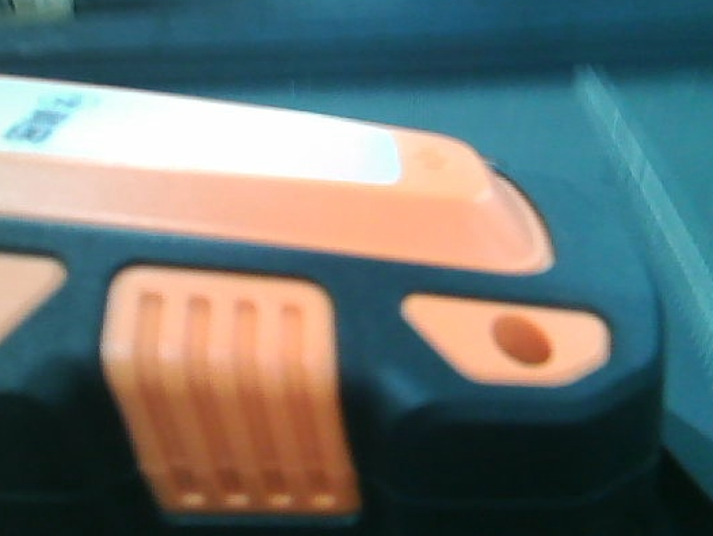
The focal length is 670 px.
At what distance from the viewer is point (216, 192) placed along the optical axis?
0.247 ft

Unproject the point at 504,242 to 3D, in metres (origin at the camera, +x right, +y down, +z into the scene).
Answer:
(0.017, -0.003, 0.076)

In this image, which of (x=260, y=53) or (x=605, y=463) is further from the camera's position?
(x=260, y=53)

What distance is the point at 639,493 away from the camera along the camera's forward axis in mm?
70

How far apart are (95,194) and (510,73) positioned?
2.262 ft

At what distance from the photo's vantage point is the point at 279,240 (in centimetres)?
7.0

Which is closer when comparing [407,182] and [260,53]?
[407,182]

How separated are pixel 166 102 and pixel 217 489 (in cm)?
5.7

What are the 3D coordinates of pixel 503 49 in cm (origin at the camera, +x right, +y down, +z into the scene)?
(15.4, -22.9, 68.9)

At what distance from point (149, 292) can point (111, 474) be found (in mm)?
17

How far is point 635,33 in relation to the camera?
67.1 cm

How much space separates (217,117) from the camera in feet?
0.310

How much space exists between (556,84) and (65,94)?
677mm

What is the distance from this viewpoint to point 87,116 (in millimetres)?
88

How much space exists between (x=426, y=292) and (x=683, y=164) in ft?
1.771

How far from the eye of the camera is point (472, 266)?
0.236ft

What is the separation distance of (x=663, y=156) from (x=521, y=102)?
0.162 m

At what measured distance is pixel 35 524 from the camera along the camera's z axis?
6.6 cm

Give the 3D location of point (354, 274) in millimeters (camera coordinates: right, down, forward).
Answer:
(0, 1, 69)

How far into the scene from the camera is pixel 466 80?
71.0 centimetres

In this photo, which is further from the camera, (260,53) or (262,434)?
(260,53)
